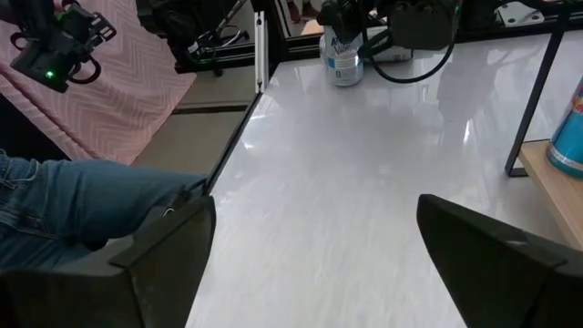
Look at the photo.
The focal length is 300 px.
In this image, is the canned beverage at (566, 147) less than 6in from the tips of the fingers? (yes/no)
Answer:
no
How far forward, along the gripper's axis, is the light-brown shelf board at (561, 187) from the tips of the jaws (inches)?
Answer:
approx. 5.1in
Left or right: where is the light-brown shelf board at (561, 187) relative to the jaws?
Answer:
right
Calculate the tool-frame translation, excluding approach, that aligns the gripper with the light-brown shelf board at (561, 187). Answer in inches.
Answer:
8.6in right, 2.0in down
